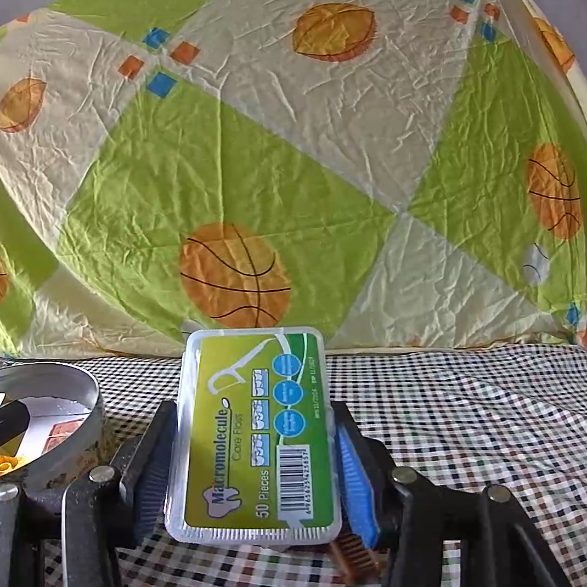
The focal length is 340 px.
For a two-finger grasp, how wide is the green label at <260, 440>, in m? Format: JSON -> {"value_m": 0.042}
